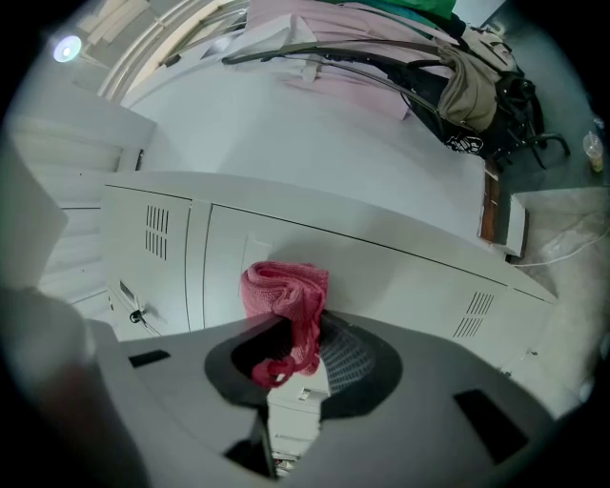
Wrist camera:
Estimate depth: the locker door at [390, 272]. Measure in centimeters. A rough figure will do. Approximately 12 cm.
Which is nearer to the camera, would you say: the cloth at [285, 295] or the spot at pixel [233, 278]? The cloth at [285, 295].
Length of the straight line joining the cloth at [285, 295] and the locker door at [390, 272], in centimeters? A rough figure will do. Approximately 9 cm.
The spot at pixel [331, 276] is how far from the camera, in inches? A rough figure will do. Approximately 5 in.
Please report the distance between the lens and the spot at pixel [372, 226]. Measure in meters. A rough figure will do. Approximately 0.11 m.
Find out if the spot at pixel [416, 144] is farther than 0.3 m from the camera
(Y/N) Y.
